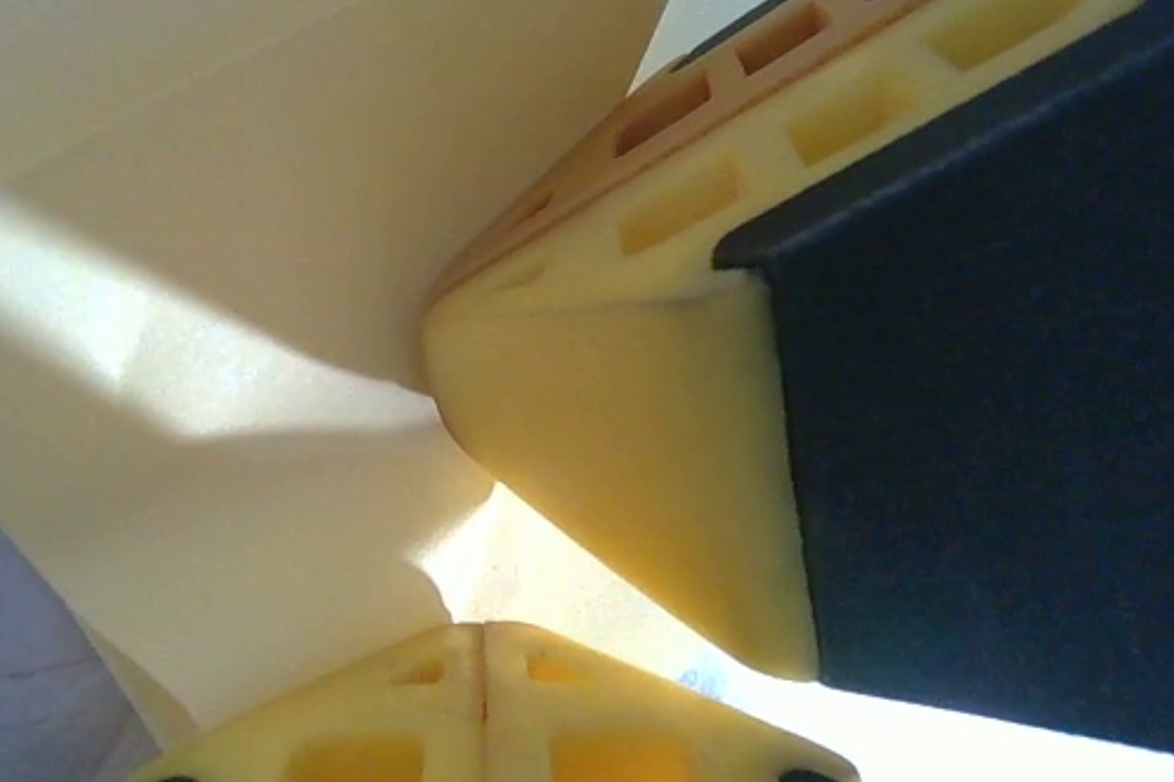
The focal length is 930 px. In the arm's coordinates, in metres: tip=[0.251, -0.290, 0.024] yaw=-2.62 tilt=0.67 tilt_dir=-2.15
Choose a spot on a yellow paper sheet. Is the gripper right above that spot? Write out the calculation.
Yellow paper sheet: at (145, 346)
Where the gripper would land: (445, 646)
Gap right in the picture ~ -0.029 m
Gap up in the picture ~ 0.036 m
Picture right, in the arm's axes = (cos(yaw), sin(yaw)) = (cos(-2.62), sin(-2.62)) = (-0.867, -0.498)
Picture up, in the arm's axes = (-sin(yaw), cos(yaw)) = (0.498, -0.867)
Move = gap right * picture right + gap up * picture up = -0.029 * (-0.867, -0.498) + 0.036 * (0.498, -0.867) = (0.043, -0.017) m
New position = tip + move = (0.251, -0.290) + (0.043, -0.017) = (0.294, -0.307) m
Length of the move = sqrt(0.043**2 + (-0.017)**2) = 0.046 m
Lined up (within 0.02 m)? 0.046 >= 0.02, so no
